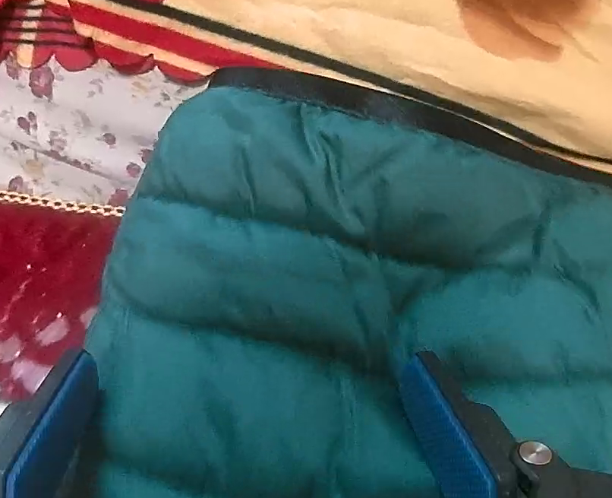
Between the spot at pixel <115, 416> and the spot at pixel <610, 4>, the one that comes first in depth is the spot at pixel <115, 416>.
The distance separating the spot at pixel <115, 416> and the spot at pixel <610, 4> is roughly 32 centimetres.
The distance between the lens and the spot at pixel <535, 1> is 21 centimetres.
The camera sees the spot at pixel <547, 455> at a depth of 8 centimetres.
